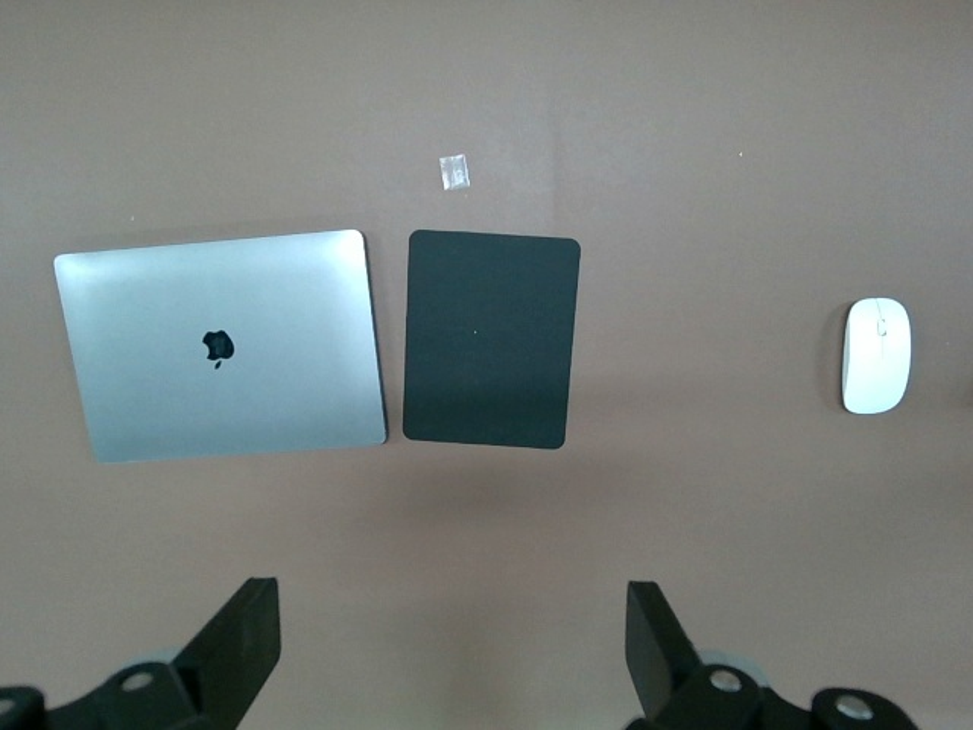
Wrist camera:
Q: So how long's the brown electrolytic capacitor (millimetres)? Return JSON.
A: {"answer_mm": null}
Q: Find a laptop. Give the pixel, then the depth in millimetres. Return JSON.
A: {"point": [224, 345], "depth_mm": 576}
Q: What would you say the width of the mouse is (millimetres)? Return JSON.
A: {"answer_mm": 64}
